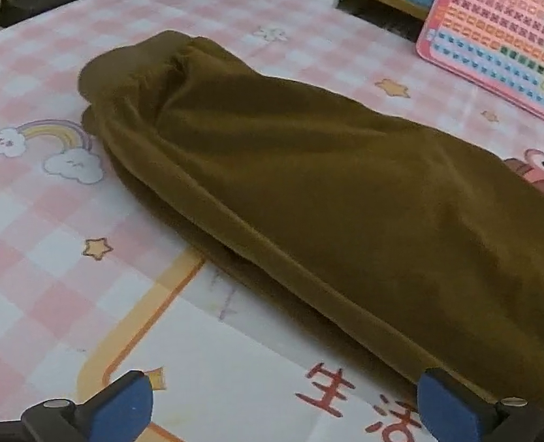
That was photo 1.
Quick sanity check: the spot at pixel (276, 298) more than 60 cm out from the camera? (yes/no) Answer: no
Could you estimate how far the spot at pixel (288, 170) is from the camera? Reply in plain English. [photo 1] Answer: 28.6 cm.
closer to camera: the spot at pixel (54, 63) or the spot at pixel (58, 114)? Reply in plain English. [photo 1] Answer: The spot at pixel (58, 114) is nearer.
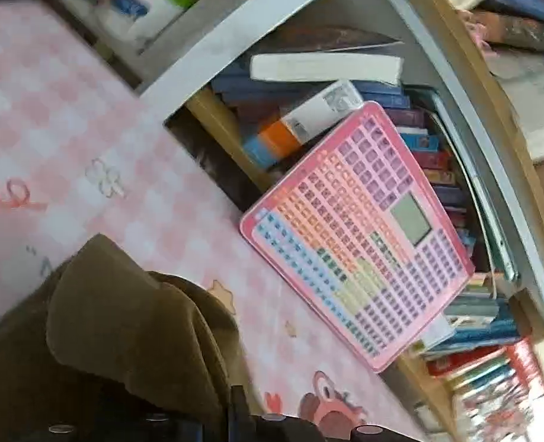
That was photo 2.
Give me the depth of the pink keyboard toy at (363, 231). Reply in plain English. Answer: It's 51.6 cm away.
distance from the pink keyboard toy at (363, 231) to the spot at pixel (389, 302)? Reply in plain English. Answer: Close to 11.0 cm.
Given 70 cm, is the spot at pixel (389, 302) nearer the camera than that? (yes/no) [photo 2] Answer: yes
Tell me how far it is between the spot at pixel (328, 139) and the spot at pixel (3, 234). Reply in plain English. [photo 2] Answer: Around 34.5 cm.
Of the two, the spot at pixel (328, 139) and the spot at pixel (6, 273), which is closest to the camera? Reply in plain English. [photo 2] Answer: That would be the spot at pixel (6, 273).
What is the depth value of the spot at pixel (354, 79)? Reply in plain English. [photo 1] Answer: Roughly 44.8 cm.
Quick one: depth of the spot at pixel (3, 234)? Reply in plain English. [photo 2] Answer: Around 21.2 cm.
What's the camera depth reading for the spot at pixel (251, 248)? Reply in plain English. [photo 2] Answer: Roughly 46.9 cm from the viewpoint.
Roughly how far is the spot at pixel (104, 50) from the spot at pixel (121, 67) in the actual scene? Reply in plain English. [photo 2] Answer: Just about 3.4 cm.
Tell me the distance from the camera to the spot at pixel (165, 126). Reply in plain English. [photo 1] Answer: About 28.6 cm.
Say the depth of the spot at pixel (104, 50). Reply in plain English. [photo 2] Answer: The depth is 46.8 cm.
